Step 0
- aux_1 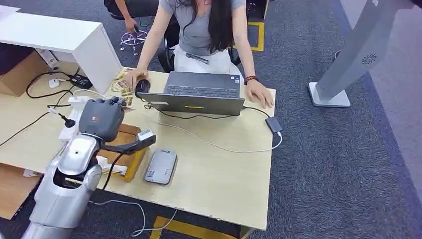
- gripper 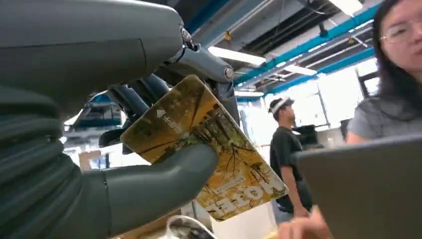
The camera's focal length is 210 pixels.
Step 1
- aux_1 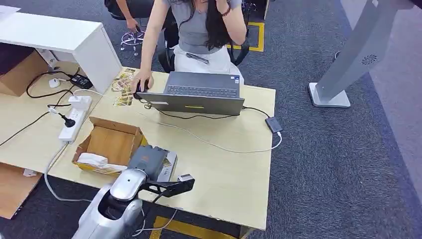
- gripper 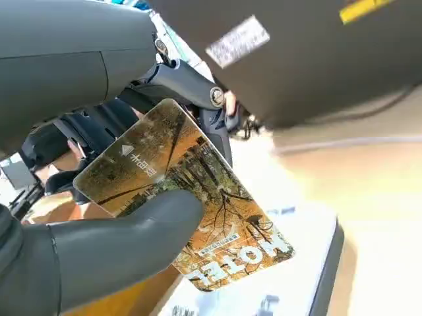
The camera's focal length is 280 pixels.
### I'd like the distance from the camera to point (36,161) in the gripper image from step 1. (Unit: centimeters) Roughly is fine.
Around 90 cm.

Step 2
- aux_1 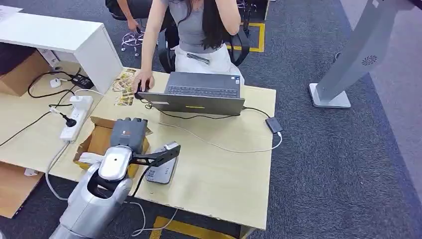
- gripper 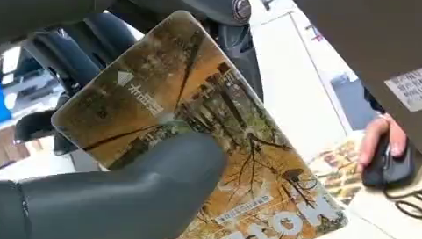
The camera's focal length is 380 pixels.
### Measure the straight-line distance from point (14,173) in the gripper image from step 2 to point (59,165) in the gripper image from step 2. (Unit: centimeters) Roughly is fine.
Around 19 cm.

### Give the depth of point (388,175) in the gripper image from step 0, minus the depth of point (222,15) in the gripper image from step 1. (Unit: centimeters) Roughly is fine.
-13 cm.

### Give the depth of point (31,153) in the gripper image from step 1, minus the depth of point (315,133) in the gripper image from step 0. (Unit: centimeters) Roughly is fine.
-189 cm.

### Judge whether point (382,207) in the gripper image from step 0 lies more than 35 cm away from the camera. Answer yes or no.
No.

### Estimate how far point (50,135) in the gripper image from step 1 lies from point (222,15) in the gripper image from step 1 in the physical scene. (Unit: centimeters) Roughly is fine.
Around 79 cm.

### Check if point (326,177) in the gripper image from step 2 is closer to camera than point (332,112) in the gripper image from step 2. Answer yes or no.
Yes.

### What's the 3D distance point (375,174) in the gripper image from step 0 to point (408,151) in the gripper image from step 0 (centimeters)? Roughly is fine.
Around 3 cm.

